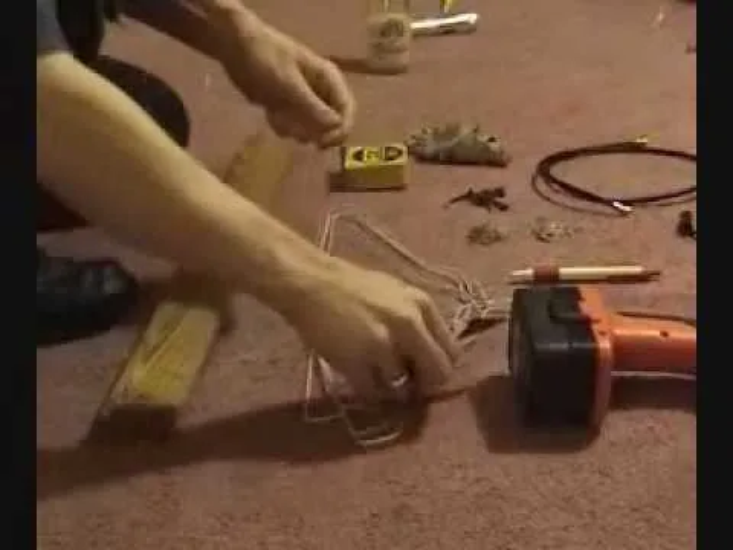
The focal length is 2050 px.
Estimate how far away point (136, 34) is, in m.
3.04
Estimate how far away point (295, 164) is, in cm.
248.5
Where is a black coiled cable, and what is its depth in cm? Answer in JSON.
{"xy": [613, 150], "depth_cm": 250.9}
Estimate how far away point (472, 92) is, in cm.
274.3
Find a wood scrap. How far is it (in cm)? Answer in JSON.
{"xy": [188, 315], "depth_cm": 206.7}
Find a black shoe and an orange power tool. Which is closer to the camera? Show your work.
Black shoe: pixel (80, 297), depth ≈ 211.3 cm
Orange power tool: pixel (587, 352), depth ≈ 188.0 cm
Depths: 188.0 < 211.3
Closer: orange power tool
